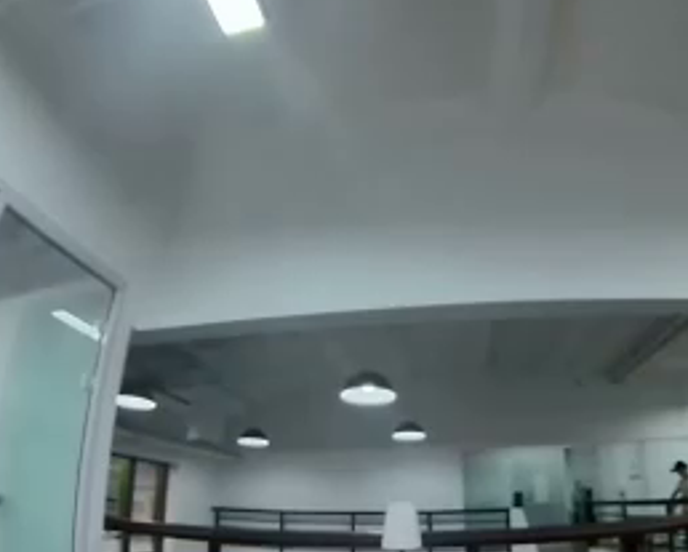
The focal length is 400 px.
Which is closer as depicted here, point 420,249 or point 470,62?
point 420,249

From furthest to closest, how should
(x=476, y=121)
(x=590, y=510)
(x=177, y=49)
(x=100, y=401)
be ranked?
(x=590, y=510), (x=476, y=121), (x=177, y=49), (x=100, y=401)

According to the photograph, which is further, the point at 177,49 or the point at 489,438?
the point at 489,438

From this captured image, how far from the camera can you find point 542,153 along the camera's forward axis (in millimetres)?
2428

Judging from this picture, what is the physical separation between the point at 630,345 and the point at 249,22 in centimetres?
593.2

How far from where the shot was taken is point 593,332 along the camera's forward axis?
189.33 inches

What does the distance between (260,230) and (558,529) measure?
237.4cm

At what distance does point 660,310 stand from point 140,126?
132.07 inches

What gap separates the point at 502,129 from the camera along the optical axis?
2.618m

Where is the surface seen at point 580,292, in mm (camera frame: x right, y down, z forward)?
(1191, 38, 1859)

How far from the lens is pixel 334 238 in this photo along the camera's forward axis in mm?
2436

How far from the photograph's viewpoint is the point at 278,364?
6.036m

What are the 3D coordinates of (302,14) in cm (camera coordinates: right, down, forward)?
(-28.6, -158.5, 239.5)

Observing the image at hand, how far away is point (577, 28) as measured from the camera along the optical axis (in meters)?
2.193

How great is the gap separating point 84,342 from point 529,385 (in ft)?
20.349

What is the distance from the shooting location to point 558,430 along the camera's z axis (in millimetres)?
5572

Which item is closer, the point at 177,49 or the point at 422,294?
the point at 422,294

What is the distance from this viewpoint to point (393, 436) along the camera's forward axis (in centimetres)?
591.7

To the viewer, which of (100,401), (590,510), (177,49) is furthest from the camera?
(590,510)

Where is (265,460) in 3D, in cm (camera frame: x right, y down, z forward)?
(-144.5, 309.0, 650.8)

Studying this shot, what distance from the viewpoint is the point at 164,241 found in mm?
2830

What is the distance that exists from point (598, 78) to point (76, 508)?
4031 millimetres

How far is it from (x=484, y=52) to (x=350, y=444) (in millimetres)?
5812
